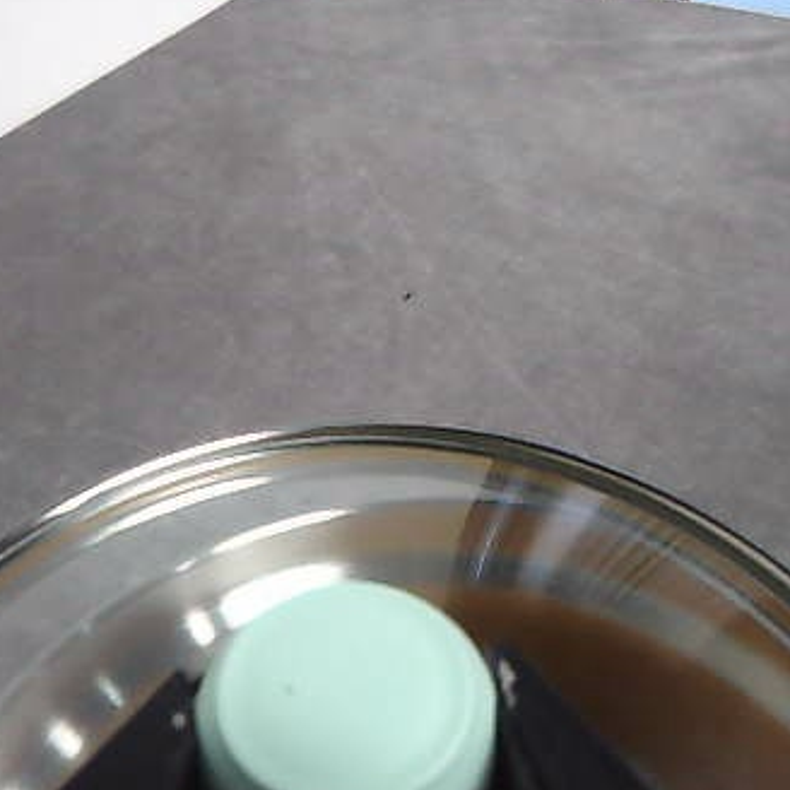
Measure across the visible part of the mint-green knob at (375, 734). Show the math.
Actual size ~ 2.7 cm
Edge pixels: (201, 734), (492, 734)
Apparent size = 492 - 201 = 291 px
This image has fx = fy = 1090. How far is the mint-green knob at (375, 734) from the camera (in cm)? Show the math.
Distance = focal length * actual size / apparent size = 1090 * 2.7 / 291 = 10.1 cm
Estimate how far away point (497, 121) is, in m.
0.617
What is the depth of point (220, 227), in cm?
55.3
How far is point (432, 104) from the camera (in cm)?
63.8
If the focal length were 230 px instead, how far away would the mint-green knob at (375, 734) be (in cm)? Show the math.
Distance = focal length * actual size / apparent size = 230 * 2.7 / 291 = 2.1 cm
